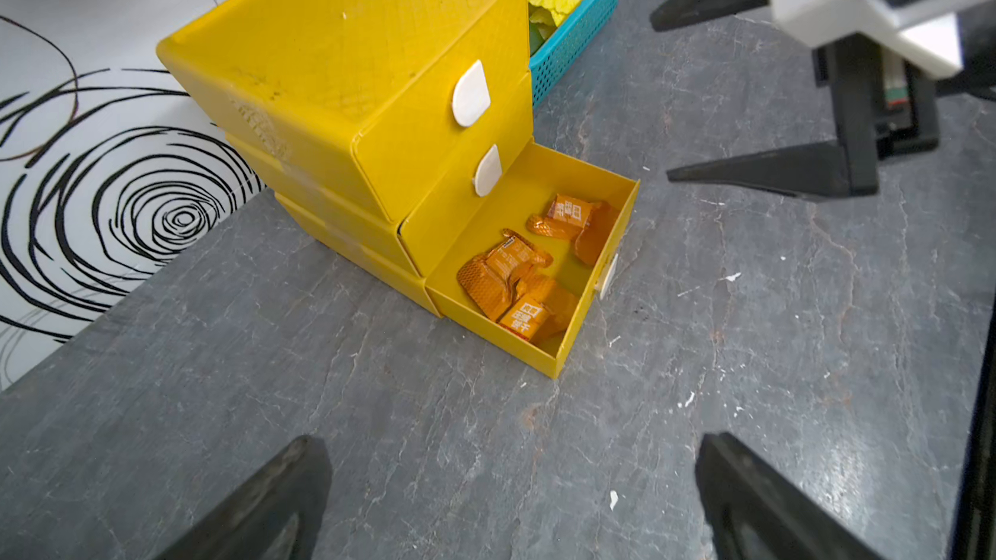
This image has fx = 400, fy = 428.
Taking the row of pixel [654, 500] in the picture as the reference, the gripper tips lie above it.
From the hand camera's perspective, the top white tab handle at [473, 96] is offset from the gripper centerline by 1.5 in up.
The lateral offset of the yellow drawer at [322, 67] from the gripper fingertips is 4.8 in to the left.
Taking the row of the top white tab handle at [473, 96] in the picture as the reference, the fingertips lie below it.
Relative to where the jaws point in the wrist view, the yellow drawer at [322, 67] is 2.3 in up.
